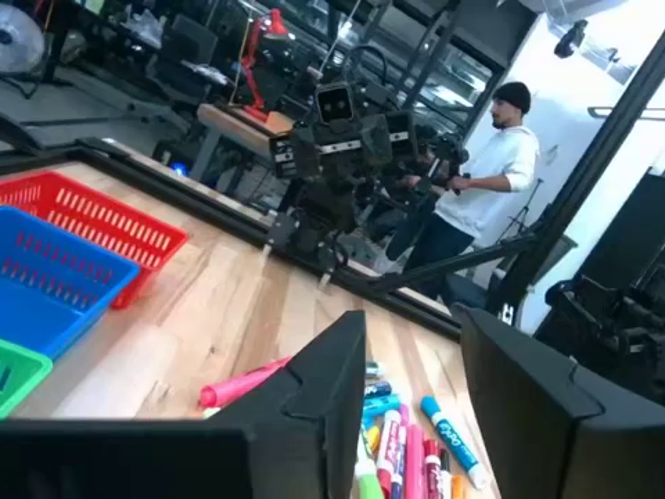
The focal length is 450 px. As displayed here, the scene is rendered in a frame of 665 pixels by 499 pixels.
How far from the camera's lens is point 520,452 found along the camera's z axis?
0.072 metres

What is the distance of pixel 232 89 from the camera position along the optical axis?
11.815 feet

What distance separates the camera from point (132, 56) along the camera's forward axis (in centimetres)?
418.0

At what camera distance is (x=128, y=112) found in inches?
168.16

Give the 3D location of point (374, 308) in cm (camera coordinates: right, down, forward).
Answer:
(7.3, 9.9, 75.5)

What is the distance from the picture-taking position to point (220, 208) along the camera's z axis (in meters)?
0.771

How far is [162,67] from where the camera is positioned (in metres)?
3.657

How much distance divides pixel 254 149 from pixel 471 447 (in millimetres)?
1582

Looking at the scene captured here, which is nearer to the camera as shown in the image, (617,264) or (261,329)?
(261,329)

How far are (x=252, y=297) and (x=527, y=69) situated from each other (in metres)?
4.286

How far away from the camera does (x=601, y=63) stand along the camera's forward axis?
149.43 inches

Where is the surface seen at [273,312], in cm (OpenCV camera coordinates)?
(-7.2, 7.9, 56.8)

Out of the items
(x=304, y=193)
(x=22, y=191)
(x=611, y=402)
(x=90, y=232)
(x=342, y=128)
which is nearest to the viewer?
(x=611, y=402)

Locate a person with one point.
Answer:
(493, 158)

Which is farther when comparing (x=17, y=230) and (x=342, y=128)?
(x=342, y=128)

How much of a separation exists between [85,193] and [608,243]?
3.047m

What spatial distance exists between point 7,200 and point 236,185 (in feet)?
8.689

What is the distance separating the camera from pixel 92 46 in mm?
4193
